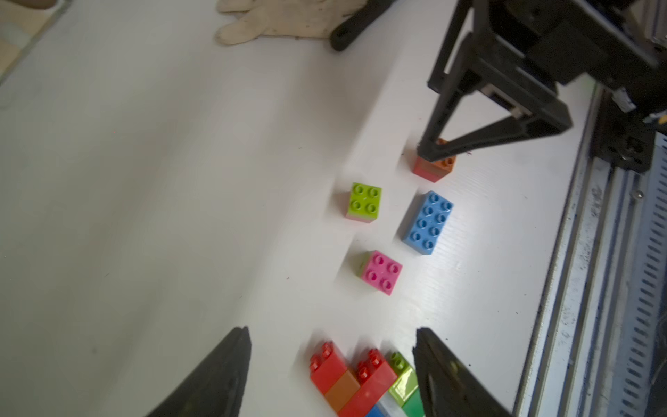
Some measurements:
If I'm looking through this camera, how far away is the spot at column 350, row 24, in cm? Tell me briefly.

The depth is 31.4 cm.

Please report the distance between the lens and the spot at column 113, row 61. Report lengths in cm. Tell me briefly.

30.3 cm from the camera.

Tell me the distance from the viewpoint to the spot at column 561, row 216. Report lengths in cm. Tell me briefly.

About 29.5 cm.

